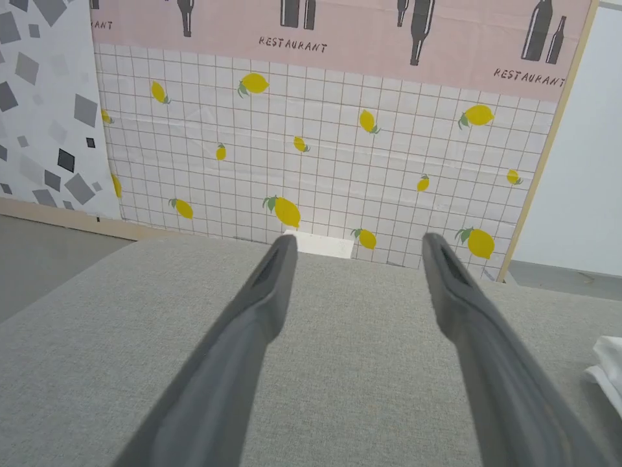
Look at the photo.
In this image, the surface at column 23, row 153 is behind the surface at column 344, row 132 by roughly 0.291 m.
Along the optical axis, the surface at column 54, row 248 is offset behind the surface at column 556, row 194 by 0.196 m.
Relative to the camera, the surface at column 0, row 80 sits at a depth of 1.049 m.
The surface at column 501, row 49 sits 0.708 m from the camera.
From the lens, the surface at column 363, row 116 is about 0.847 m away.
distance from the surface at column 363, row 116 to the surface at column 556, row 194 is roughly 0.711 m
